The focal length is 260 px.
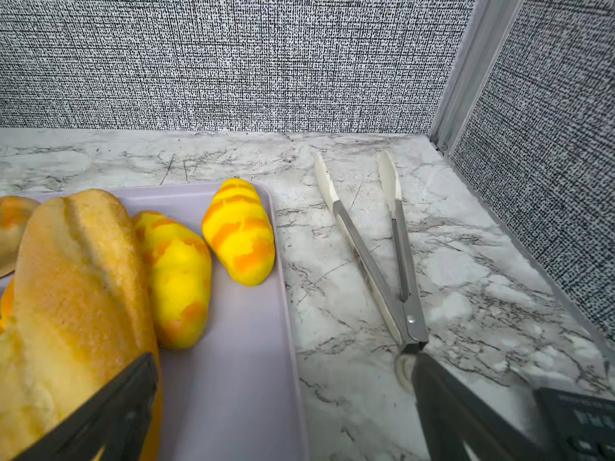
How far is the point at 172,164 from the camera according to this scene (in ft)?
1.100

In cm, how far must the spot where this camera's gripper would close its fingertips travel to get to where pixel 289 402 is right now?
8.3

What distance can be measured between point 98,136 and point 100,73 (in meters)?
0.097

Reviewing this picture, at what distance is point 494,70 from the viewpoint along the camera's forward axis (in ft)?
1.255

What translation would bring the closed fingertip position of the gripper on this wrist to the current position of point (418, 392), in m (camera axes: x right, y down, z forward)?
(0.048, 0.006, 0.002)

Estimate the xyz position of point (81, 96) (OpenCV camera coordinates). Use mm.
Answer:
(-381, -211, 396)

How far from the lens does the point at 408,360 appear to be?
0.188 meters

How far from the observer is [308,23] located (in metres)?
0.344

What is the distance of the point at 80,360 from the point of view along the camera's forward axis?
0.367 ft

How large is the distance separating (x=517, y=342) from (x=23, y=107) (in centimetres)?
73.1

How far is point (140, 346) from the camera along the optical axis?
0.130m

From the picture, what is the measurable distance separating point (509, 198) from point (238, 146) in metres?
0.380

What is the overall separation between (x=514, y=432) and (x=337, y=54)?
413mm

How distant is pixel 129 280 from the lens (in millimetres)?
144

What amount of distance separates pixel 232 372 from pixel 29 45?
0.548m

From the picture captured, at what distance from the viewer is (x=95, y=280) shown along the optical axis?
0.439 ft

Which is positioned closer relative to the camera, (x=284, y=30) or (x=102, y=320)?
(x=102, y=320)

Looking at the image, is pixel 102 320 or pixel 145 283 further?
pixel 145 283

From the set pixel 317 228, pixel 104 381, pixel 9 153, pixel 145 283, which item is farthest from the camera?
pixel 9 153

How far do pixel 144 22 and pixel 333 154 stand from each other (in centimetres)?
32.2

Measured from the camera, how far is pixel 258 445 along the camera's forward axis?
0.476 ft

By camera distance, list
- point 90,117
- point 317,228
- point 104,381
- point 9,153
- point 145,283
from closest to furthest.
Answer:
point 104,381, point 145,283, point 317,228, point 9,153, point 90,117

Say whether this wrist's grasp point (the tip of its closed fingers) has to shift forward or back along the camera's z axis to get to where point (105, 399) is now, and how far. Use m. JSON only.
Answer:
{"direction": "back", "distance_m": 0.027}

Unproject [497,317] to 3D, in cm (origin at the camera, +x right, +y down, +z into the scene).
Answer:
(14.7, 6.3, 21.7)

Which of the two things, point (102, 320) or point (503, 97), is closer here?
point (102, 320)

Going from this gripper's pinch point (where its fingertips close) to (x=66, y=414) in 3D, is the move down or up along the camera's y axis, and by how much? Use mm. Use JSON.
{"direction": "down", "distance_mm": 27}

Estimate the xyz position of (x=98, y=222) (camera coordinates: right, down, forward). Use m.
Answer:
(-0.139, -0.005, 0.160)
